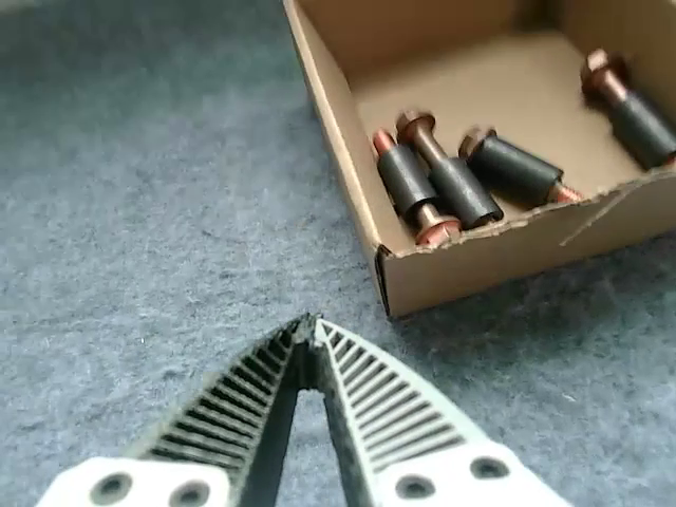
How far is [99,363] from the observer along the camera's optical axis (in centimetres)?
20.5

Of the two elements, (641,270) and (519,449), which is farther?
(641,270)

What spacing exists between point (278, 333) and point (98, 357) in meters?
0.127

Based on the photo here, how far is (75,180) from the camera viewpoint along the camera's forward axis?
0.270 m

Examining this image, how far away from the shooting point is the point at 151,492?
71 mm

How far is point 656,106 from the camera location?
0.212m

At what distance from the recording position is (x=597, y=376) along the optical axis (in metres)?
0.169

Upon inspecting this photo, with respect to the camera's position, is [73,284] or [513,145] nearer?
[513,145]

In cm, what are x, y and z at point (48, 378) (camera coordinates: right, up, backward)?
(-12.5, -5.4, -20.6)

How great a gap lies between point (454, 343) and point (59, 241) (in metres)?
0.203

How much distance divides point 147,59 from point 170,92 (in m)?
0.044

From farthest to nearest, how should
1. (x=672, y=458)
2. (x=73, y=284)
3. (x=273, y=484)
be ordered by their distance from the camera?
1. (x=73, y=284)
2. (x=672, y=458)
3. (x=273, y=484)

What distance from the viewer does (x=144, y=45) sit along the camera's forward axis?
1.080 feet

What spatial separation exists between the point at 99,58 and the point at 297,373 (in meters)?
0.310

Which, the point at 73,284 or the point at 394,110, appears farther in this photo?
the point at 394,110

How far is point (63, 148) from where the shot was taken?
0.939 feet

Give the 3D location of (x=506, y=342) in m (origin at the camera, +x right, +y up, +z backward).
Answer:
(0.064, -0.034, -0.181)

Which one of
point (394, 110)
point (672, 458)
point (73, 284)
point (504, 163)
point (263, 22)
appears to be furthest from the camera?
point (263, 22)

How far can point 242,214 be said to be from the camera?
236 mm

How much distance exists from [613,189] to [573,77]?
4.83 inches

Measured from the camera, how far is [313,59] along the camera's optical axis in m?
0.202

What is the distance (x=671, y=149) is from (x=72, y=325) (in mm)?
269

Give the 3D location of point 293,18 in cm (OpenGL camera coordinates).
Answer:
(-2.0, 10.7, -21.9)
